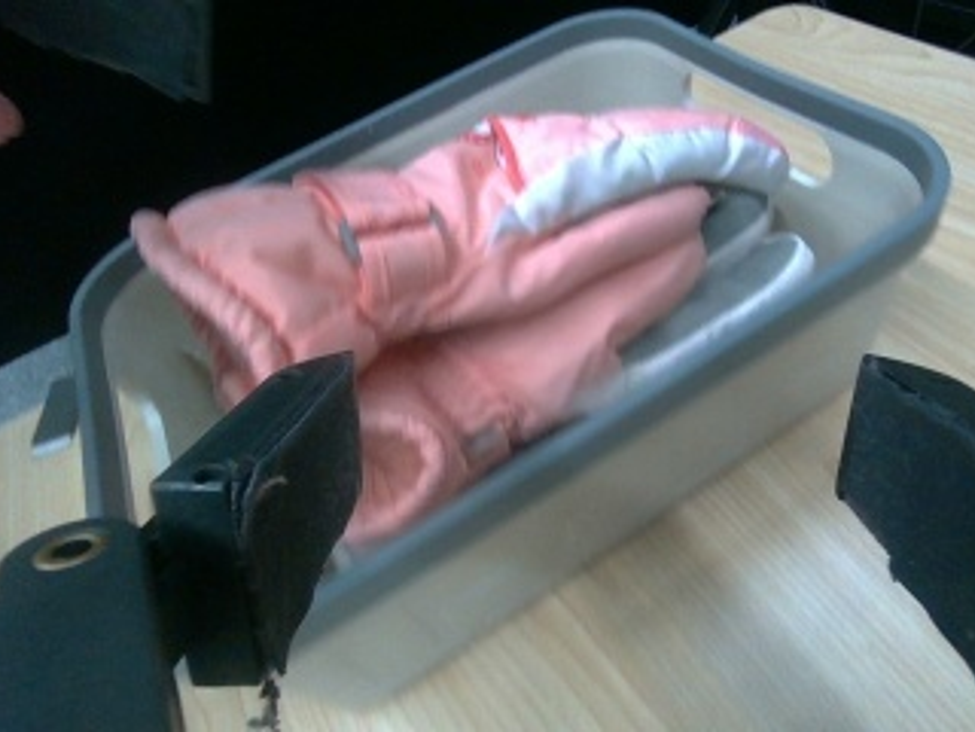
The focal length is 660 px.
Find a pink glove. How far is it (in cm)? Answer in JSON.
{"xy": [348, 260], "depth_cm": 16.6}
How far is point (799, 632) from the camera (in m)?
0.206
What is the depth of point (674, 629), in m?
0.214
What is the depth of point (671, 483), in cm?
22.1
